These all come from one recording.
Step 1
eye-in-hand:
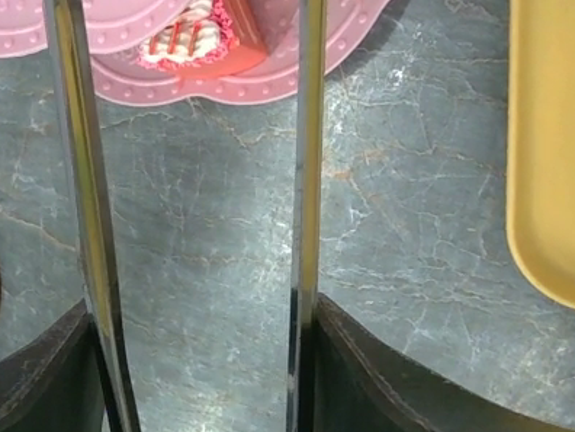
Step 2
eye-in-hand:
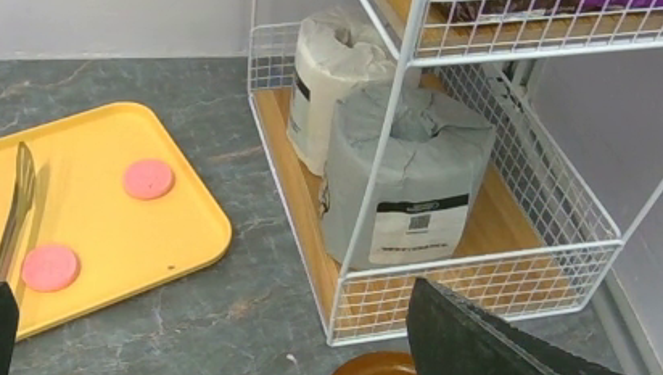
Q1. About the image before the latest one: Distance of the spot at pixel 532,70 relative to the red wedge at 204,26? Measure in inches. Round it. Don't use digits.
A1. Five inches

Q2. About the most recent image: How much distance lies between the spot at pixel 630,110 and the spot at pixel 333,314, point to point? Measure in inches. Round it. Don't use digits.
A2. Eleven inches

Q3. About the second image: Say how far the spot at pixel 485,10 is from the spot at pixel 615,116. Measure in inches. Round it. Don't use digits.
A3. Eleven inches

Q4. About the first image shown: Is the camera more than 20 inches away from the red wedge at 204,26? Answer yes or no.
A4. No

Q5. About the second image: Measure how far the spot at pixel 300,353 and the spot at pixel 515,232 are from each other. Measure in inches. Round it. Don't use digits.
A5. Eight inches

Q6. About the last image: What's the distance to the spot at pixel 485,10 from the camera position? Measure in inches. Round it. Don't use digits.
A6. Fourteen inches

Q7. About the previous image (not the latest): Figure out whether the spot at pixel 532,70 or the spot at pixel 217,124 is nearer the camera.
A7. The spot at pixel 532,70

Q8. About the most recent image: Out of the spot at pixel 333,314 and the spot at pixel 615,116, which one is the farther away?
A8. The spot at pixel 615,116

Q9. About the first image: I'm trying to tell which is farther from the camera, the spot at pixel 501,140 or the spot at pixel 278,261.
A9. The spot at pixel 278,261

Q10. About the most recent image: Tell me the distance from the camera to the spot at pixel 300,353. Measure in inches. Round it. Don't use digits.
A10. Twenty inches

